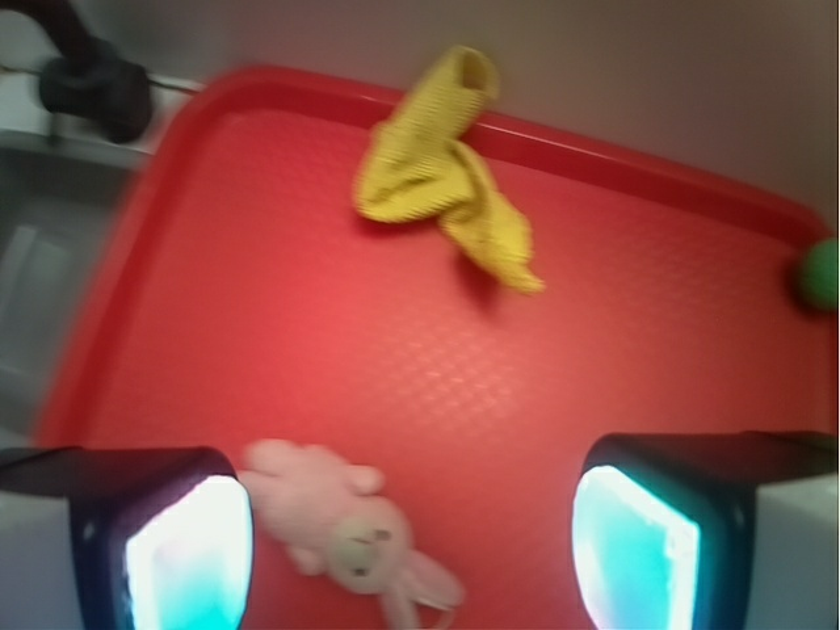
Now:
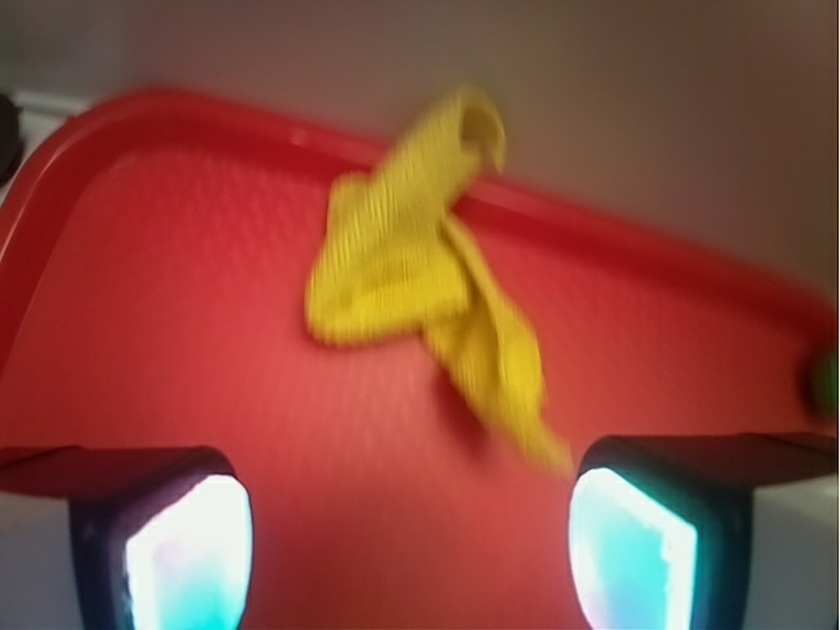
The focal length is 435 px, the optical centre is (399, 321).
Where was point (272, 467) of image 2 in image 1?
[332, 315]
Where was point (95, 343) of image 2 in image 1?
[214, 234]
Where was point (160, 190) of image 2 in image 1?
[257, 136]
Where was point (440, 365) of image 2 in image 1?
[456, 250]
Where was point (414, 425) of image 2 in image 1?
[435, 291]
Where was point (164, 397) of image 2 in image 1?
[260, 268]
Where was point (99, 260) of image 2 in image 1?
[216, 181]
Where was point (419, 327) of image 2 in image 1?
[440, 222]
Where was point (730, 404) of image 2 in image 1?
[712, 290]
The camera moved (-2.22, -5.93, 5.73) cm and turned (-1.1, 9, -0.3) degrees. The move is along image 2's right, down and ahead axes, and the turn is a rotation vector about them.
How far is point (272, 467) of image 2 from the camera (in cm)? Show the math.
Match in image 1: (332, 315)
Lens distortion: small
With the camera's turn undone = (332, 315) rotated by (1.1, -9, 0.3) degrees = (260, 306)
Disparity in y = 306 - 467 = -161 px
Pixels from centre = 306 - 321 = -15 px
Depth = (focal length × move down - pixels from centre × move ahead) / disparity = (435 × (-5.93) - (-15) × 5.73) / (-161) = (-2579.55 - (-85.95)) / (-161) = -2493.6 / (-161) = 15.5 cm
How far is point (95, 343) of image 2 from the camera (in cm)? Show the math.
Match in image 1: (214, 234)
Lens distortion: too large to triangulate
Depth by eye ≈ 15.2 cm
